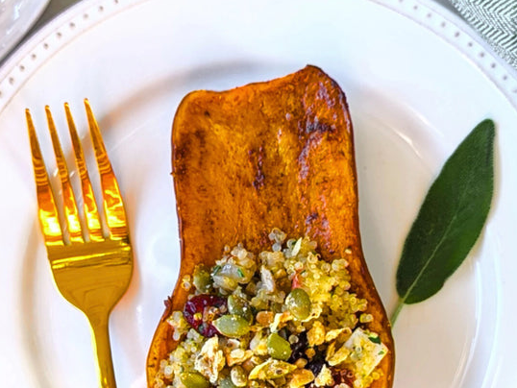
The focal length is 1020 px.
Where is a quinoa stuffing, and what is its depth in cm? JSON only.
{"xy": [268, 350], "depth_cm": 29.8}
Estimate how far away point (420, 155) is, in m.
0.342
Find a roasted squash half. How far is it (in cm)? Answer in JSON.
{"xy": [261, 194], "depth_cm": 32.9}
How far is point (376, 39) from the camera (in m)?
0.330
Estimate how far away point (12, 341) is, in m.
0.343
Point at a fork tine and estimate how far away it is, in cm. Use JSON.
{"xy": [108, 181], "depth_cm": 33.5}
